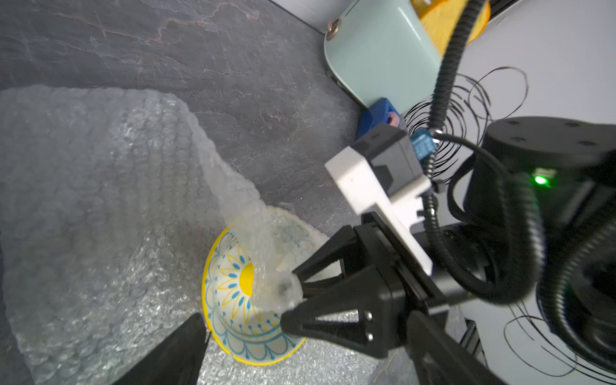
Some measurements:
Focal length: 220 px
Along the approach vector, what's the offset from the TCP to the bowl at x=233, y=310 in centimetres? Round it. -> 6
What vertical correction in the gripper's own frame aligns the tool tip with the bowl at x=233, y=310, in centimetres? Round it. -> 8 down
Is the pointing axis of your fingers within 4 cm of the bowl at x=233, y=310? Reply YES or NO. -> NO
